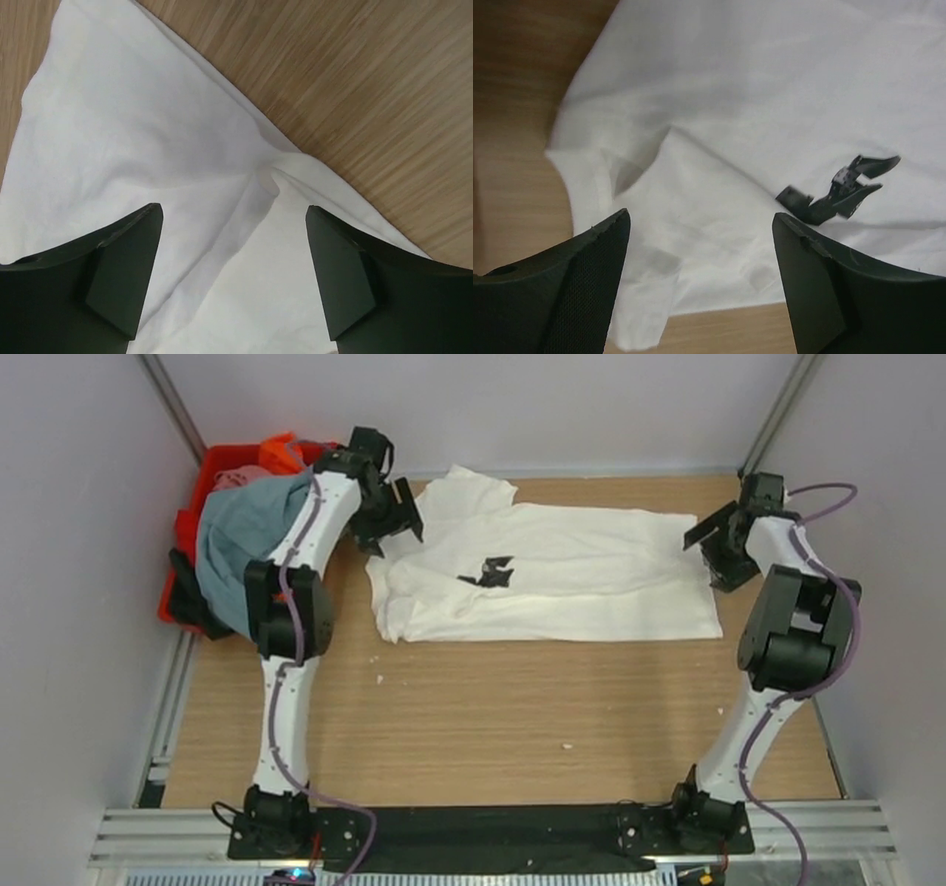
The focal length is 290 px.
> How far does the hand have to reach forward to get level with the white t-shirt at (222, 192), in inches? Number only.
1.6
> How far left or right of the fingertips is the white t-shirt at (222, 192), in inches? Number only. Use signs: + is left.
+0.3
